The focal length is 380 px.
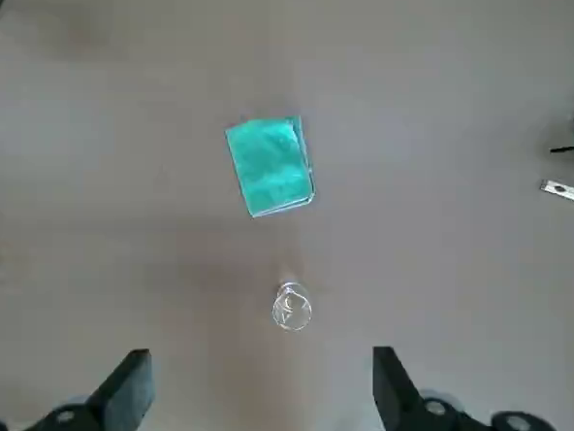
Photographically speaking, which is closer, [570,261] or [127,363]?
[127,363]

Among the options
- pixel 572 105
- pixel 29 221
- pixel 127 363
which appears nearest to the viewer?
pixel 127 363

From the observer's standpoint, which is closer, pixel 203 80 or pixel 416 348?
pixel 203 80

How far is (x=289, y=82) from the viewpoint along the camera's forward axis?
59.8 centimetres

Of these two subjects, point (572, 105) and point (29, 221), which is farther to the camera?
point (29, 221)

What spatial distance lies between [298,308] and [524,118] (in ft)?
1.572

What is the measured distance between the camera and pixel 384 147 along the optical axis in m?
0.607

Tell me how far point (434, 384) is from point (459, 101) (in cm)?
48.4

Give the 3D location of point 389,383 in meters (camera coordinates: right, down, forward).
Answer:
(0.032, 0.053, 0.117)

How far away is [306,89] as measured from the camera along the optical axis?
0.599 metres

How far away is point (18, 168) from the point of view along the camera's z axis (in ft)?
2.048

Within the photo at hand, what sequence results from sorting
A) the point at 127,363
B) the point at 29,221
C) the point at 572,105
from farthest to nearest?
the point at 29,221, the point at 572,105, the point at 127,363

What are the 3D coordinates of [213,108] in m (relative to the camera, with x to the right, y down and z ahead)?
(-0.118, -0.173, 0.605)

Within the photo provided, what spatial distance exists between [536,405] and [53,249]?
34.91 inches

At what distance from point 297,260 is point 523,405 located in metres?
0.478

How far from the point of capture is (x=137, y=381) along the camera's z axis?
0.416 feet

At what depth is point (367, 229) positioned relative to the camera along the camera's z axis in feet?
2.050

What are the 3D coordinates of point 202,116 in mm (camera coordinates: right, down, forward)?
(-137, -159, 608)

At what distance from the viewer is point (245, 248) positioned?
634 mm

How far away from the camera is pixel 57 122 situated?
61.4 cm

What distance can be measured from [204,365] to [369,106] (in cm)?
52.5

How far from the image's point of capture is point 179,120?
0.609 m

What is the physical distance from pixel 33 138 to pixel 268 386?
0.582 m
